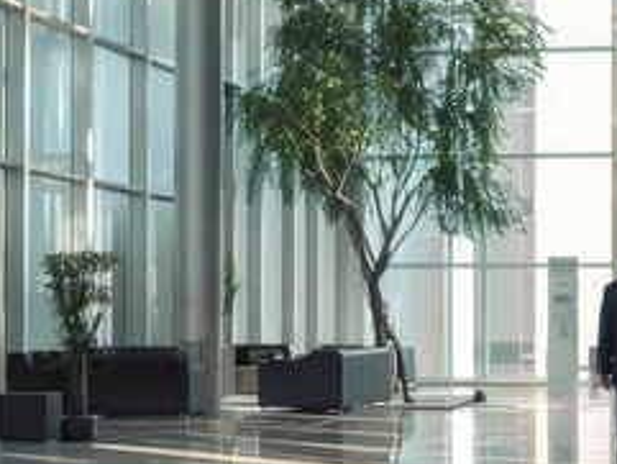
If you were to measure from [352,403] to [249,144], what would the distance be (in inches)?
236

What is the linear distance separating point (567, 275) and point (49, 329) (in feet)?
30.4

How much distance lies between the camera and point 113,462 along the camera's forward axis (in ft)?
54.7

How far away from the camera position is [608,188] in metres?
34.2

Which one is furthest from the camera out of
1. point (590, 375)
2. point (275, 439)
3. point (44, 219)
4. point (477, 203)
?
point (590, 375)

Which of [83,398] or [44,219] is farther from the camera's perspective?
[44,219]

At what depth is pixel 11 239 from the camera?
23.1m

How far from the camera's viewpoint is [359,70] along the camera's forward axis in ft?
92.7

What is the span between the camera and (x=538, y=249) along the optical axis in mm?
34671

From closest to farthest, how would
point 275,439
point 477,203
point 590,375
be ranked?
point 275,439, point 477,203, point 590,375

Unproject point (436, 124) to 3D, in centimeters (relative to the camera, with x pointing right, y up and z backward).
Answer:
(174, 146, -2867)

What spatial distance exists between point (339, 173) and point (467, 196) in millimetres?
1862

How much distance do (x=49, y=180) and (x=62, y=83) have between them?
1.31 meters

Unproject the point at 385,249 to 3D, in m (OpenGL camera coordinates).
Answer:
(1.02, -0.24, -27.94)

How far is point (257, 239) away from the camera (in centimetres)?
3140

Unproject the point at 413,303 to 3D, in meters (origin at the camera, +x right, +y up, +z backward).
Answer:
(1.75, -1.20, -35.13)

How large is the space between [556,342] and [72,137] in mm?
8440

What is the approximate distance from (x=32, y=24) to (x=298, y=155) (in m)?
4.55

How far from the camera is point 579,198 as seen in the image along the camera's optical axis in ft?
113

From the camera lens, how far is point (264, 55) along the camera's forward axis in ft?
105

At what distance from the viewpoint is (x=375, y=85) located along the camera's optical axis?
28196 mm

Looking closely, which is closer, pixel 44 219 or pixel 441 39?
pixel 44 219

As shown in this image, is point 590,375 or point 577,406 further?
point 590,375
